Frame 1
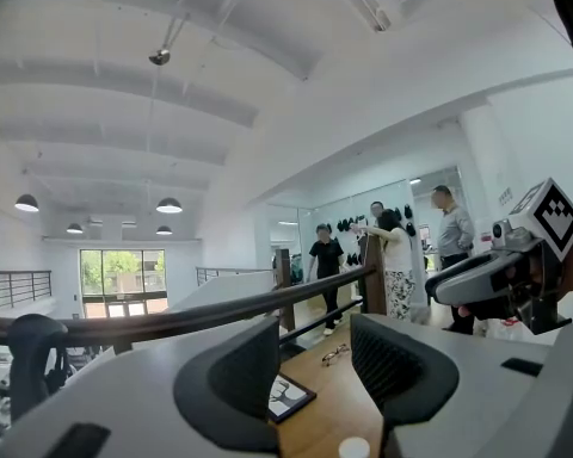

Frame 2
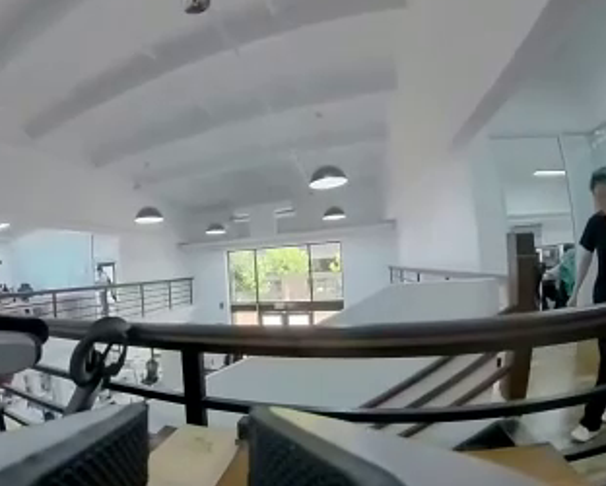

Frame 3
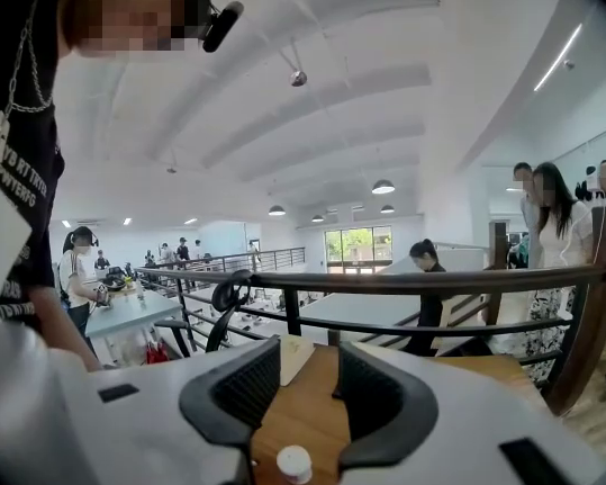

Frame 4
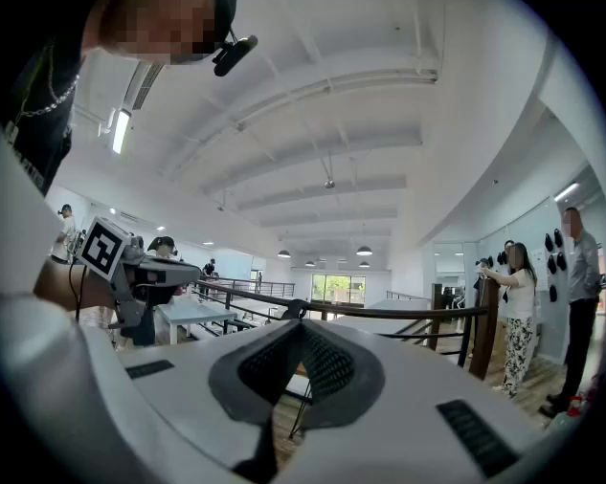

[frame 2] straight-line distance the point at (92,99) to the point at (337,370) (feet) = 14.1
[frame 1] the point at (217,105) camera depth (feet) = 9.1
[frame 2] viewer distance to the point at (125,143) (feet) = 14.1
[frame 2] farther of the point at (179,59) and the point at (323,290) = point at (323,290)
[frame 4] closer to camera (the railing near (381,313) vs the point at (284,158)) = railing near (381,313)
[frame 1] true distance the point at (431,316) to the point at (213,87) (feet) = 16.1
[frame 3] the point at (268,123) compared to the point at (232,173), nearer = point at (268,123)
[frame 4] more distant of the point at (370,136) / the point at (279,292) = point at (279,292)
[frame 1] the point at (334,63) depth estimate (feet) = 5.6
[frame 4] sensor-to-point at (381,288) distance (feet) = 19.6
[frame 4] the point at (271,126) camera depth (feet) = 7.1
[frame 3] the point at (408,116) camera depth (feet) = 9.2
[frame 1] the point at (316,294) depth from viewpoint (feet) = 3.1
